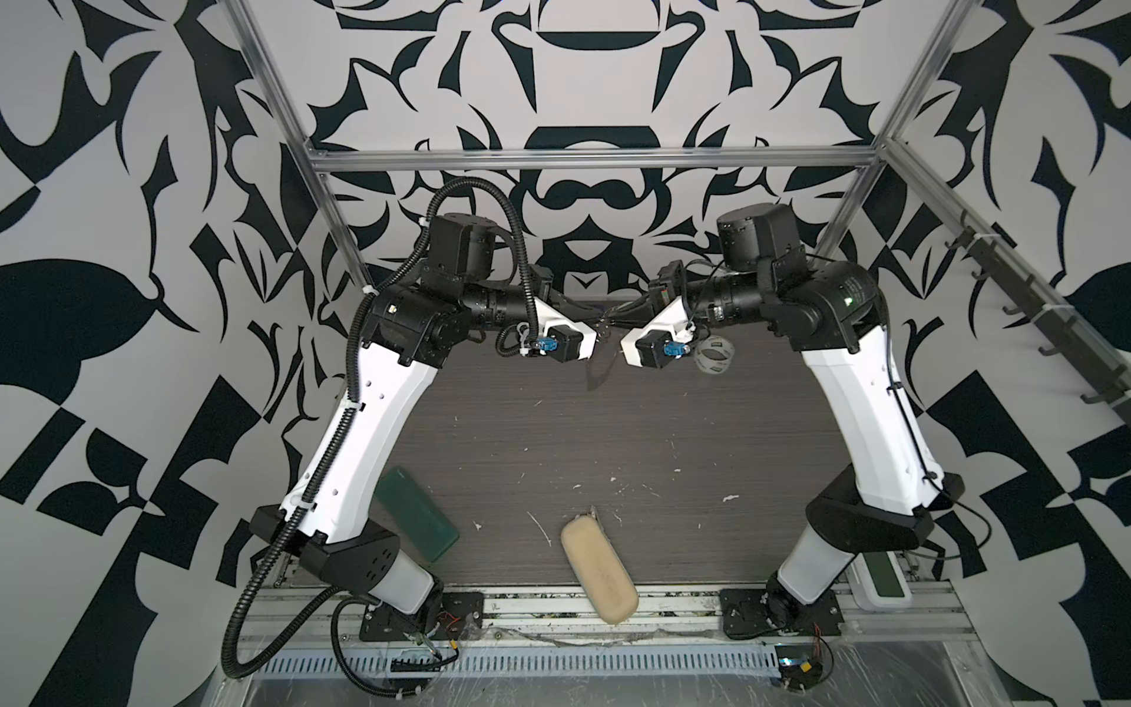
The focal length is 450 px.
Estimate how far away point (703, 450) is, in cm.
95.8
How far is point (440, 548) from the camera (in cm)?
81.6
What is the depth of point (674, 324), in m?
0.50
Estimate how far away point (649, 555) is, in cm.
81.9
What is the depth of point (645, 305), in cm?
51.9
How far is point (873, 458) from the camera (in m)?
0.43
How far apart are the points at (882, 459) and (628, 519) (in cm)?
52.7
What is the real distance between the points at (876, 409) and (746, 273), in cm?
17.4
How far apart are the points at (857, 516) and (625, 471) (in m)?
0.51
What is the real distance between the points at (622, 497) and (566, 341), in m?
0.55
